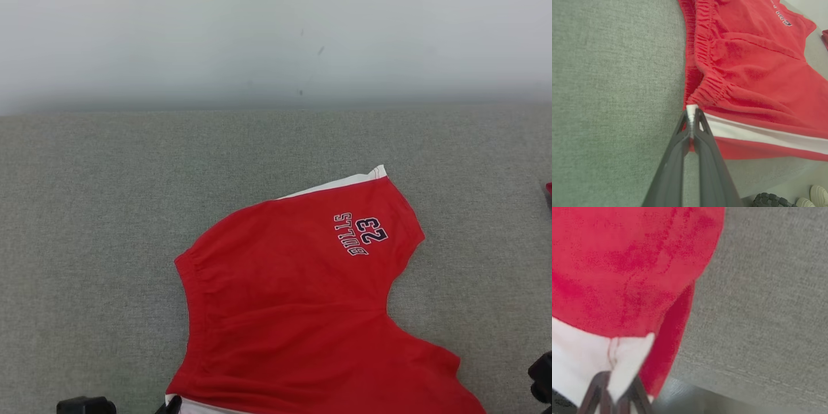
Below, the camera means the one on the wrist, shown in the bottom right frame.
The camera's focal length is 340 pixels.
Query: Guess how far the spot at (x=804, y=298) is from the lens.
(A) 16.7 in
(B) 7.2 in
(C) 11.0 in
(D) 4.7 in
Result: (B) 7.2 in
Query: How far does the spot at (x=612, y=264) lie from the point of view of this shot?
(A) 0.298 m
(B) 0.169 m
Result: (B) 0.169 m
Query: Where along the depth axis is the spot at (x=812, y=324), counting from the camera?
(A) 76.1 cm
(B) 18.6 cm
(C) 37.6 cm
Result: (B) 18.6 cm
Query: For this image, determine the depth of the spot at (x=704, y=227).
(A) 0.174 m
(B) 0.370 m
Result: (A) 0.174 m
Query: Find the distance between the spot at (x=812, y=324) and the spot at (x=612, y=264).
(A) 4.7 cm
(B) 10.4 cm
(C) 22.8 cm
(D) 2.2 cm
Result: (B) 10.4 cm
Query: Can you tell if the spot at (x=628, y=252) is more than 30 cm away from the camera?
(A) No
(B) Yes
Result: (A) No
